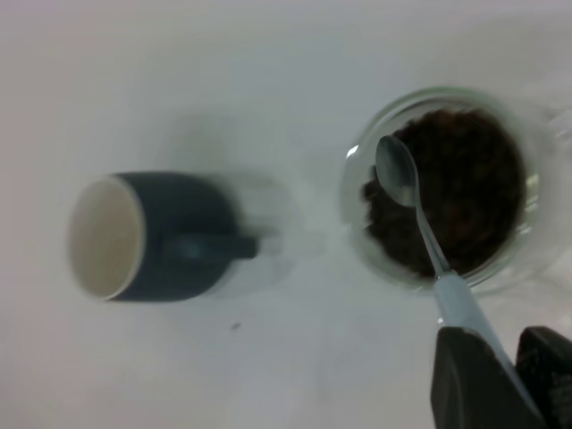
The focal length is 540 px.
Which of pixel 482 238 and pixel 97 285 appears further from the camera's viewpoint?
pixel 97 285

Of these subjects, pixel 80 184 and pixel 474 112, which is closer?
pixel 474 112

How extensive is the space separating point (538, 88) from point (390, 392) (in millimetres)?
188

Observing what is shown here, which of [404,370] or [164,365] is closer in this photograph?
[404,370]

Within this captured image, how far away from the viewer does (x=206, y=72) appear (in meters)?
0.418

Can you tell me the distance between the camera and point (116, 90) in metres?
0.481

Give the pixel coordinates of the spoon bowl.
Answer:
[398, 171]

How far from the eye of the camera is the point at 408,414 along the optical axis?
317 mm

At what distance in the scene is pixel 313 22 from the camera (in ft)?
1.188

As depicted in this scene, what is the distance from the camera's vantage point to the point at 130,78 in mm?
470

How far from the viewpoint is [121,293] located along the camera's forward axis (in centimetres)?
33.5

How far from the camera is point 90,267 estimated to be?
1.172 feet

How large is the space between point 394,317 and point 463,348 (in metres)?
0.216

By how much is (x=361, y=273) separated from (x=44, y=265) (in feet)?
1.134

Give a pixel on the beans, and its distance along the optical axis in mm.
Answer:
(465, 201), 241 mm

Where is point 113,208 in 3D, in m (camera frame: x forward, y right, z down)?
(0.346, -0.107, -0.007)

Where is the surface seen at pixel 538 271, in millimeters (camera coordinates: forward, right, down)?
(279, 131, 26)

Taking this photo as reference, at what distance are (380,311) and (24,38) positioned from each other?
474 mm

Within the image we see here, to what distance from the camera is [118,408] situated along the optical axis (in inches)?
18.29
